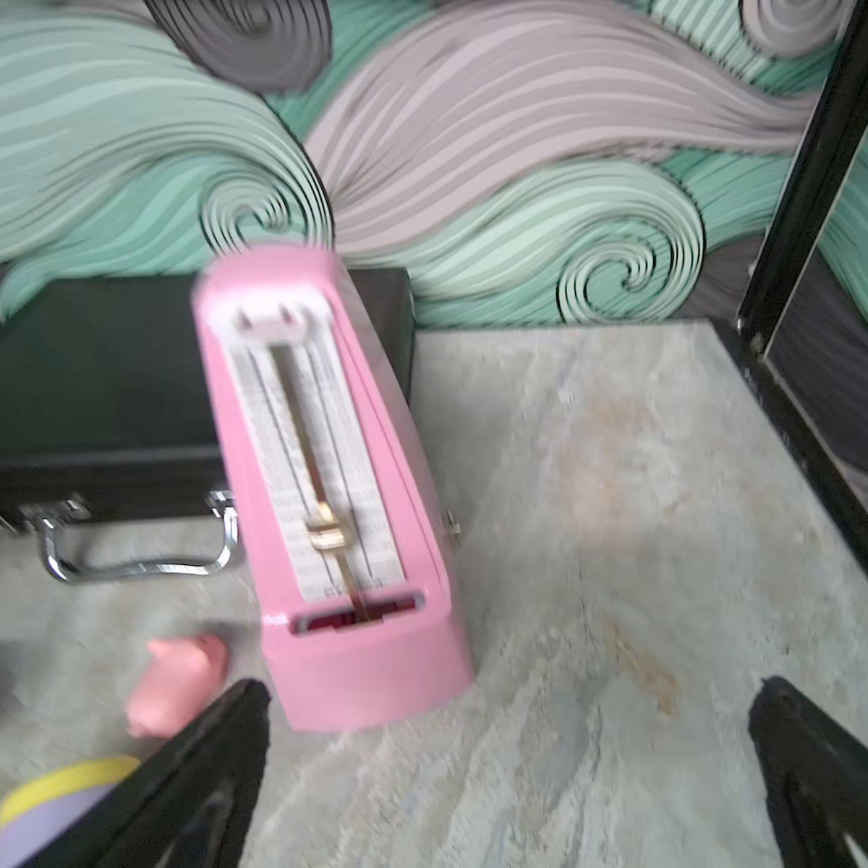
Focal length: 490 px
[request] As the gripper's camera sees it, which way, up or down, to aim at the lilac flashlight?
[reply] Down.
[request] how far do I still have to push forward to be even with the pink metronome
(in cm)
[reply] 9.3cm.
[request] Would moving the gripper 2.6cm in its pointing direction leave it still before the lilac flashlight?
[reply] Yep.
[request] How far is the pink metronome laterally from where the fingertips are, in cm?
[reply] 6.5cm to the left.
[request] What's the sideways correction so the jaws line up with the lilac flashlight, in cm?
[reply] 17.3cm to the left.
